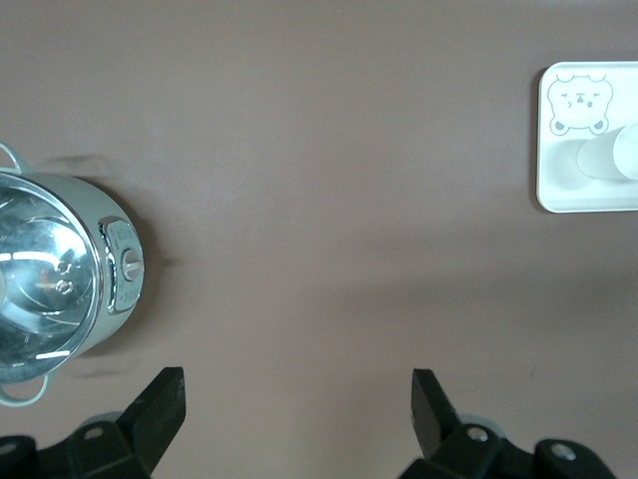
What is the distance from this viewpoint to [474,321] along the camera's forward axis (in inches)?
23.83

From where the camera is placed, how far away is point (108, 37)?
537 millimetres

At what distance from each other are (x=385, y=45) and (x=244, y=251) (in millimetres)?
366

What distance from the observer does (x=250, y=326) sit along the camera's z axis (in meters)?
0.586

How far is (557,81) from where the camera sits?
1.891 ft

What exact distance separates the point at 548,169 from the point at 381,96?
0.281 metres

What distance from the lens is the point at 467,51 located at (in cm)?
56.7

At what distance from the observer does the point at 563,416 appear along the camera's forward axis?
0.629 m

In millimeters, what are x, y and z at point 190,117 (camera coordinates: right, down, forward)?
(-189, -182, 553)

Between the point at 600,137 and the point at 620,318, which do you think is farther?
the point at 620,318

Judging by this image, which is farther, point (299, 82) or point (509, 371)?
point (509, 371)

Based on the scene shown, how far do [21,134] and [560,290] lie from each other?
0.840m

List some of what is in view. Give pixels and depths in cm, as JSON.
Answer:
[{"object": "pot", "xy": [60, 280], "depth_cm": 48.2}]

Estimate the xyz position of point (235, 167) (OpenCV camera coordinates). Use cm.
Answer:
(-12.6, -11.2, 56.3)

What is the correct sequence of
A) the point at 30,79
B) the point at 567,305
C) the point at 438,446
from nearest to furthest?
the point at 438,446 < the point at 30,79 < the point at 567,305

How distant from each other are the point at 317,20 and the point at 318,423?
1.987 ft

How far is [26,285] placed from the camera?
0.487 metres

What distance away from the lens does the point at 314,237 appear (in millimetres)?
579
